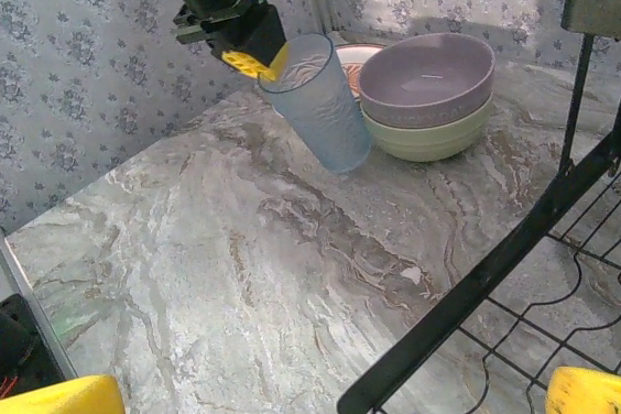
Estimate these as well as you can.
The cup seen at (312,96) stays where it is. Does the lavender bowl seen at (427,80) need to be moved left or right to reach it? left
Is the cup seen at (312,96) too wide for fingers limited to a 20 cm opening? no
